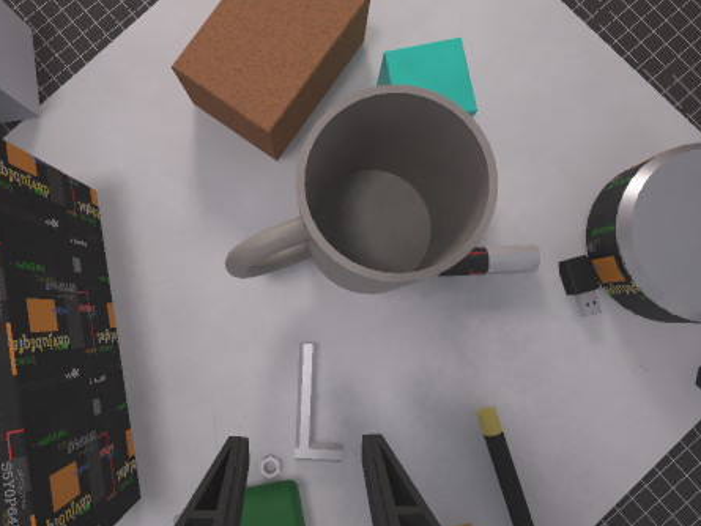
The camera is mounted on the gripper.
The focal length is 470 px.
The hex key seen at (307,411) and the nut seen at (267,471) are 38 millimeters apart.
Going straight from the battery seen at (497,260) to the mug seen at (383,194) covers 67 millimeters.
The depth of the nut seen at (267,471) is 234 millimeters.
The distance of the surface at (370,30) from the surface at (33,205) is about 195 millimeters.
Seen from the camera, the surface at (370,30) lies at a depth of 267 millimeters.
